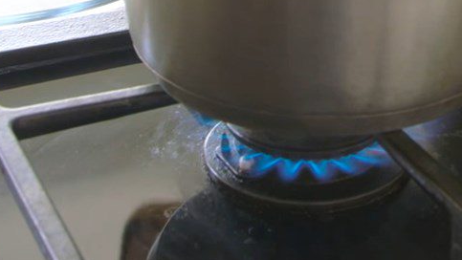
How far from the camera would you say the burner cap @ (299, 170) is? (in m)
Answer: 0.712 m
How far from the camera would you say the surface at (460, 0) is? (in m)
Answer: 0.641 m
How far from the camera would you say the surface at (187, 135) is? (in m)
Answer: 0.753 m
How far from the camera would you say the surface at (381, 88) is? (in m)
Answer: 0.639 m
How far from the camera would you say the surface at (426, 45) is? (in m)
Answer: 0.639 m
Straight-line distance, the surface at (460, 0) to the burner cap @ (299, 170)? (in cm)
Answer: 12.0 cm
